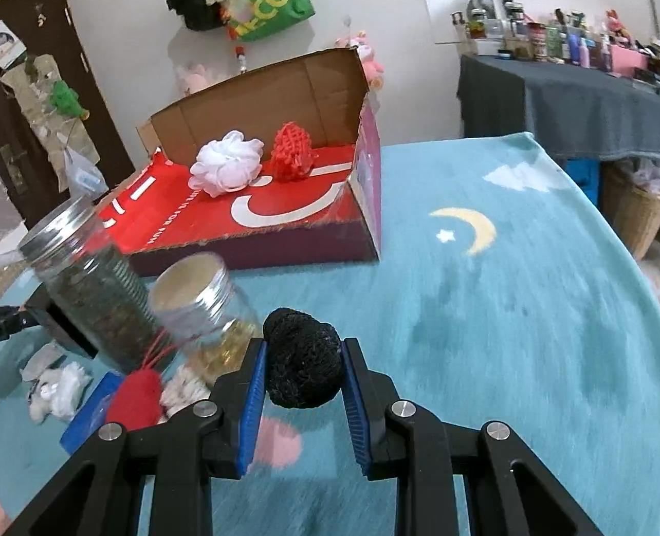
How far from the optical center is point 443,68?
3.476ft

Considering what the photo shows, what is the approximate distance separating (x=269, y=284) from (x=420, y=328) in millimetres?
119

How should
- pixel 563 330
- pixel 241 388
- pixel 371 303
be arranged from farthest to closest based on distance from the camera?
pixel 371 303 → pixel 563 330 → pixel 241 388

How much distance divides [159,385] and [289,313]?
0.097 metres

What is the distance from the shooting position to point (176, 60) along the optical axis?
116.5 centimetres

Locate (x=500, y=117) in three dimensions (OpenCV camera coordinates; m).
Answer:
(0.491, -0.418, 0.727)

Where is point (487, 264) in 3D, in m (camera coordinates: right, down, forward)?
(0.109, -0.002, 0.200)

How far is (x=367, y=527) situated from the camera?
0.099 meters

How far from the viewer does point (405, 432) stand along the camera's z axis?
0.069 metres

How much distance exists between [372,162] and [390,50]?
113.9 cm

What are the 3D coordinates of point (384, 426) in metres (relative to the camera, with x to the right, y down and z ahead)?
(0.014, 0.040, 0.072)

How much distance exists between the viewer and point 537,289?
0.560 ft

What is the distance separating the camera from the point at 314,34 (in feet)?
3.448

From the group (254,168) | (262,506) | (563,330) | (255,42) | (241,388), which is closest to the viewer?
(241,388)

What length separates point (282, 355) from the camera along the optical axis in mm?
109

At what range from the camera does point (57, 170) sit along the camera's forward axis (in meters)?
1.053

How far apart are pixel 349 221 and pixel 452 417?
0.130 m

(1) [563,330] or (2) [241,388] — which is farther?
(1) [563,330]

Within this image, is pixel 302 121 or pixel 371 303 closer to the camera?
pixel 371 303

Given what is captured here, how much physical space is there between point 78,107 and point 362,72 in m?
1.611

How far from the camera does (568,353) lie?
0.433ft

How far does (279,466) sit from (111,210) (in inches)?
16.02

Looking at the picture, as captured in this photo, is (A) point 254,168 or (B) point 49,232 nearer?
(B) point 49,232
